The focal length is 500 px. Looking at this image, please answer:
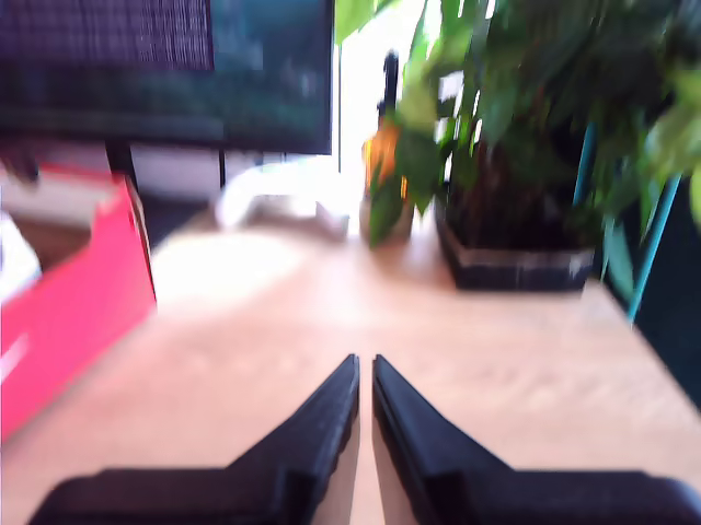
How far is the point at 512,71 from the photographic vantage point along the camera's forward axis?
1.194 feet

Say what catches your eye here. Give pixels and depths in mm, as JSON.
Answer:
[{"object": "shoebox wall", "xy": [78, 295], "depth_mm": 339}]

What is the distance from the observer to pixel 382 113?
51.0 cm

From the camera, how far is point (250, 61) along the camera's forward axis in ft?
1.36

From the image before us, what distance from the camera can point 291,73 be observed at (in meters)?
0.41

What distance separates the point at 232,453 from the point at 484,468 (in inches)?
10.08

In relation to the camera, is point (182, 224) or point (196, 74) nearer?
point (196, 74)

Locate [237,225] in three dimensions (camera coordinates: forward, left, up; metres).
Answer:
(0.577, 0.139, 0.043)

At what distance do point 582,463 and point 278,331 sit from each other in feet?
0.76

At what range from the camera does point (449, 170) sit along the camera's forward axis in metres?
0.44

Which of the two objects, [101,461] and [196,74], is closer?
[101,461]

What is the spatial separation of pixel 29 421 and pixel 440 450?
33.3 cm

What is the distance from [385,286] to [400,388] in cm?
36.2

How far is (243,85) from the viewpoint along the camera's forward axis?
0.42 meters

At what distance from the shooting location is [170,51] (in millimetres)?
421

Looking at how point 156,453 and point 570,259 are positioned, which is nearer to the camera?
point 156,453

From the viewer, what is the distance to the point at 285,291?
459 mm

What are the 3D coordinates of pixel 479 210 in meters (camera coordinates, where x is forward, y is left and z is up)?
(0.491, -0.120, 0.051)
